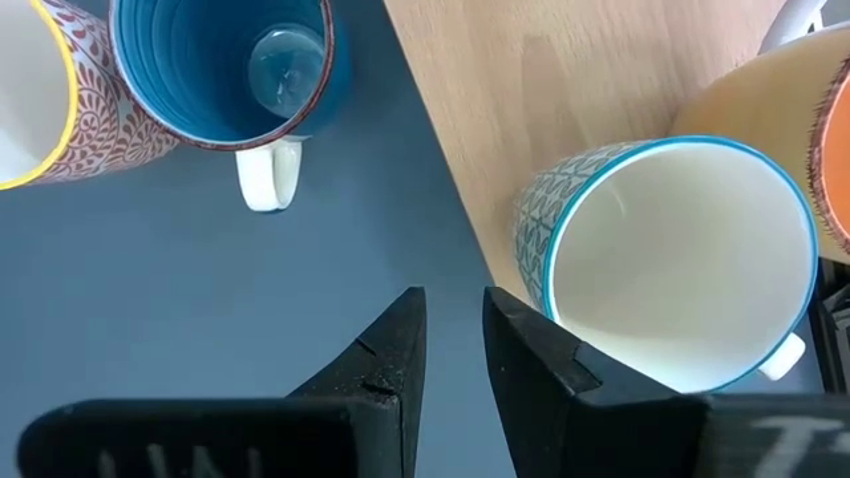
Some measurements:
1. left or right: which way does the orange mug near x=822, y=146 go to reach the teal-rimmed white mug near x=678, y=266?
left
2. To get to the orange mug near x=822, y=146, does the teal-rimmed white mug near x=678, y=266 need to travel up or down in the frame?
up
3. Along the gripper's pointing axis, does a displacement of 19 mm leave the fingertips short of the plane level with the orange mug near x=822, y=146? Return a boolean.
true
